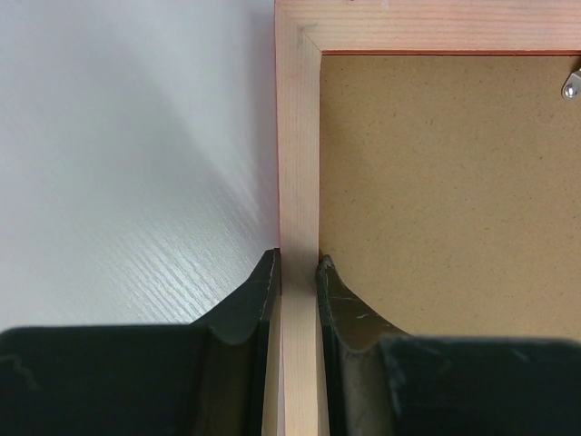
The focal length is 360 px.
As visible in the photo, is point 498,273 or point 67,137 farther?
point 498,273

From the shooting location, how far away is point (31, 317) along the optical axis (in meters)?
0.151

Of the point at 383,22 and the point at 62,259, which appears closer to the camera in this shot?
the point at 383,22

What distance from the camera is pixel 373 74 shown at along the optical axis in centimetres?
12.9

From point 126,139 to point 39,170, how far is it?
3.6cm

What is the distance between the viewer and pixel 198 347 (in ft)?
0.121

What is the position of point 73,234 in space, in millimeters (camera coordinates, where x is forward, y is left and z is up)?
(142, 90, -7)

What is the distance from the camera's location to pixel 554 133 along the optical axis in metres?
0.139

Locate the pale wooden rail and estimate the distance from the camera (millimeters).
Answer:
[298,136], 124 millimeters

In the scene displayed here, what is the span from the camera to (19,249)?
0.466ft

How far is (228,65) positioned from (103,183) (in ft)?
0.215

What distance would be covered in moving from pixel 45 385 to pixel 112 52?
0.126 metres

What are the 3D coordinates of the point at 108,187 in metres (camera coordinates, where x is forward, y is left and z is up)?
(0.137, 0.073, 0.012)

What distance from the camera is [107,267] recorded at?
14.7cm

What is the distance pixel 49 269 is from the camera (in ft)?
0.477

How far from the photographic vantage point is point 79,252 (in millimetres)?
144

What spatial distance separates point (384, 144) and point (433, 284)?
0.218ft

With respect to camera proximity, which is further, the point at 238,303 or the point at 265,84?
the point at 265,84
